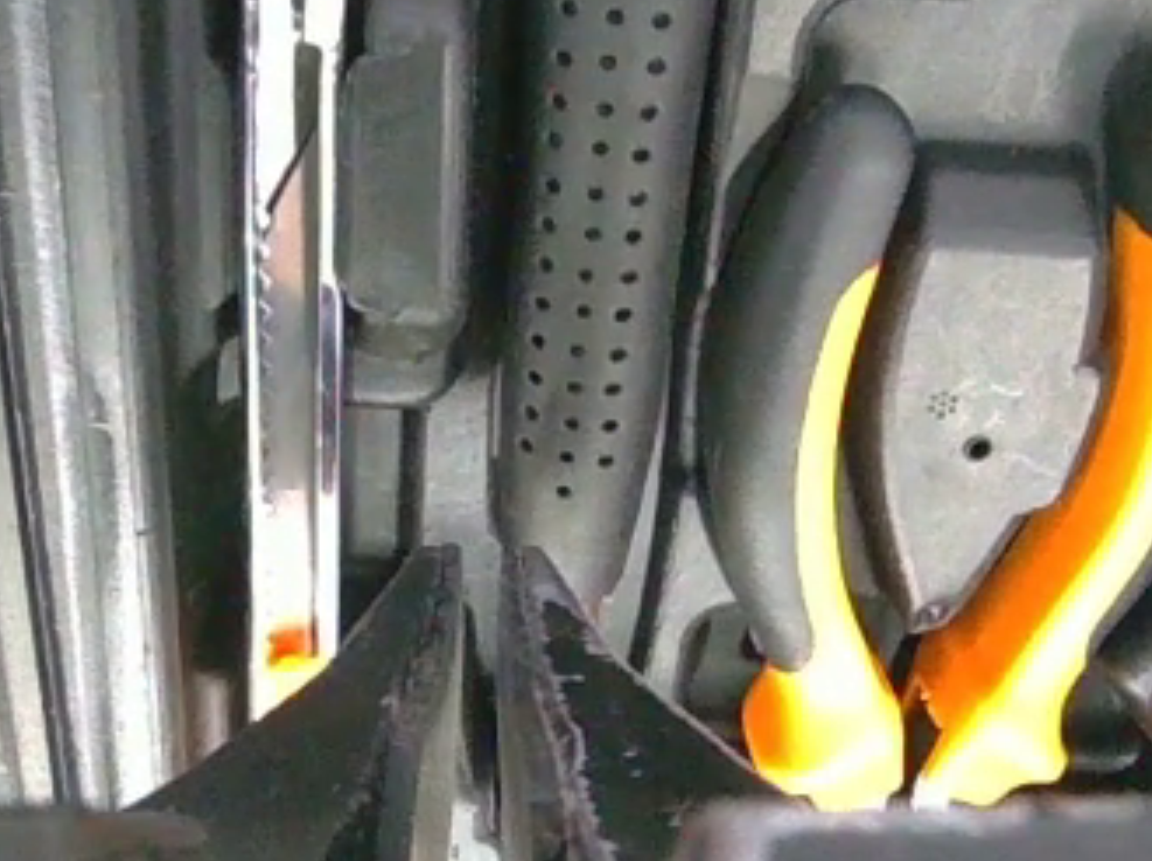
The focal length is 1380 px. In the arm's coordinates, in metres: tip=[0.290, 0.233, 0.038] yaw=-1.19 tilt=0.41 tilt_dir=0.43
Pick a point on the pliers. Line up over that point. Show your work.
Pliers: pixel (1059, 565)
Where the gripper would land: (484, 463)
Error right in the image ~ 0.069 m
Error up in the image ~ -0.006 m
Image right, in the arm's axes = (cos(yaw), sin(yaw)) = (cos(-1.19), sin(-1.19)) = (0.372, -0.928)
Image up, in the arm's axes = (-sin(yaw), cos(yaw)) = (0.928, 0.372)
Move = error right * image right + error up * image up = 0.069 * (0.372, -0.928) + (-0.006) * (0.928, 0.372) = (0.020, -0.066) m
Goal = tip + move = (0.290, 0.233) + (0.020, -0.066) = (0.310, 0.167) m
Distance to move = sqrt(0.020**2 + (-0.066)**2) = 0.069 m
Already lined up (within 0.02 m)? 0.069 >= 0.02, so no
